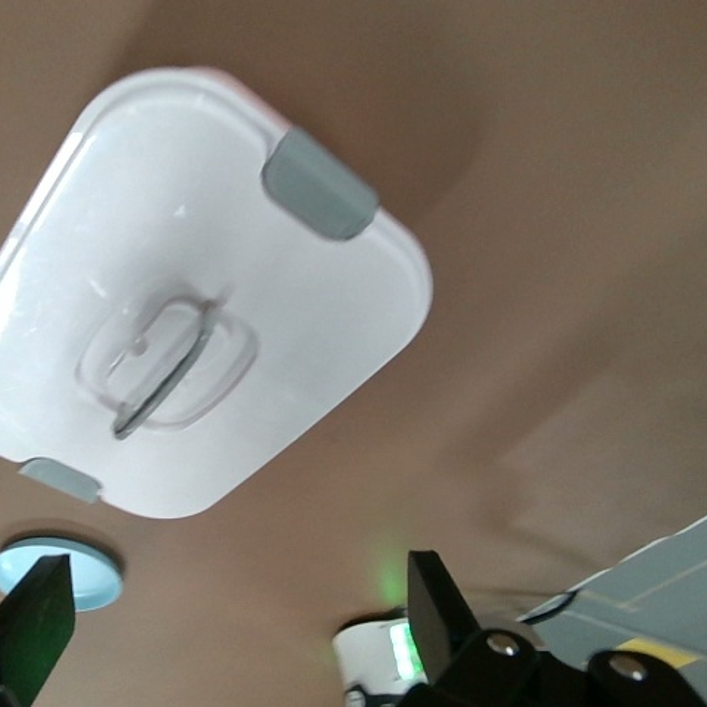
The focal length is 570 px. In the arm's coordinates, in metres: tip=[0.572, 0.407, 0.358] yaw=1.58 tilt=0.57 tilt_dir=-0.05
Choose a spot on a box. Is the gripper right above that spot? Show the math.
Box: pixel (187, 352)
Where the gripper would land: (265, 233)
Error right in the picture ≈ -0.051 m
Error up in the picture ≈ -0.079 m
Picture right, in the arm's axes = (cos(yaw), sin(yaw)) = (cos(1.58), sin(1.58)) = (-0.009, 1.000)
Picture up, in the arm's axes = (-sin(yaw), cos(yaw)) = (-1.000, -0.009)
Move = error right · picture right + error up · picture up = -0.051 · (-0.009, 1.000) + (-0.079) · (-1.000, -0.009) = (0.079, -0.050) m
Goal = tip + move = (0.572, 0.407) + (0.079, -0.050) = (0.651, 0.357) m
Distance to move = √(0.079² + (-0.050)²) = 0.093 m
Lined up (within 0.02 m)? 0.093 ≥ 0.02, so no
